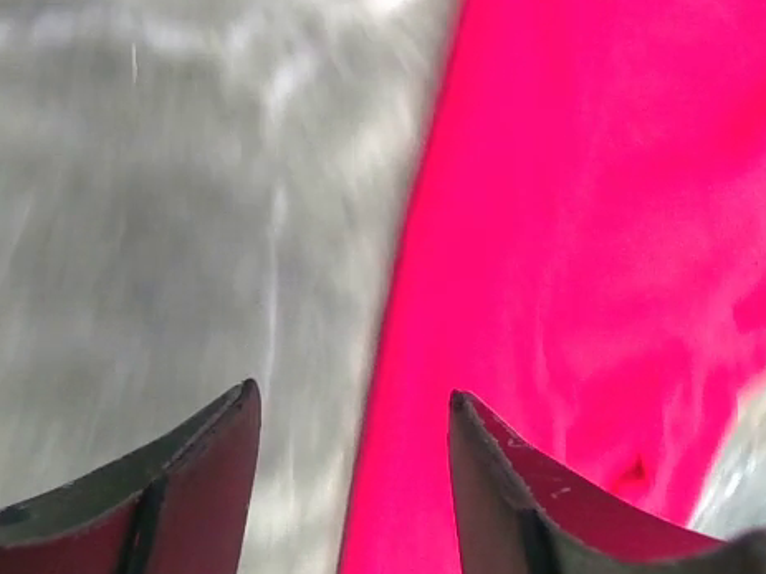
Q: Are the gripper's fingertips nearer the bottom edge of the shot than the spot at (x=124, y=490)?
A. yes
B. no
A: B
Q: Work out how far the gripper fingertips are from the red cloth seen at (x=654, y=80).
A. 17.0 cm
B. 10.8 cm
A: A
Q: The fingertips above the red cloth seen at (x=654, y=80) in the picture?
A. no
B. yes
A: A
